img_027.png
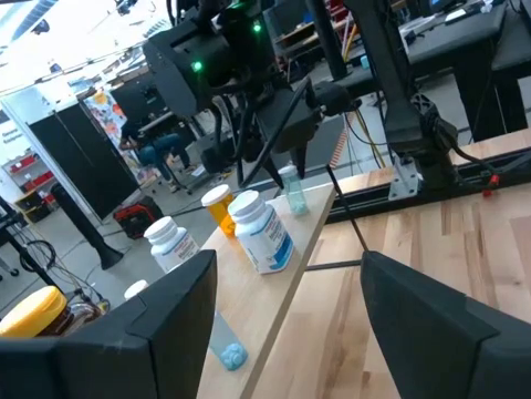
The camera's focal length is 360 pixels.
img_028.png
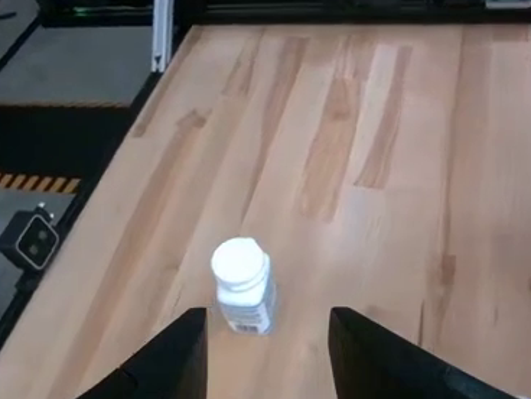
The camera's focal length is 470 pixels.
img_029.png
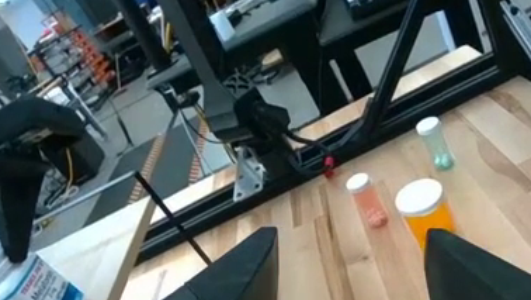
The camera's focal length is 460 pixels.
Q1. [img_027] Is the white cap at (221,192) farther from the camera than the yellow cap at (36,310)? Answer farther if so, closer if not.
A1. Farther

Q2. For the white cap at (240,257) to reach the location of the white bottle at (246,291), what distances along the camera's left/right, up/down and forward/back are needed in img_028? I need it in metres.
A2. Right by 0.004m, down by 0.025m, forward by 0.001m

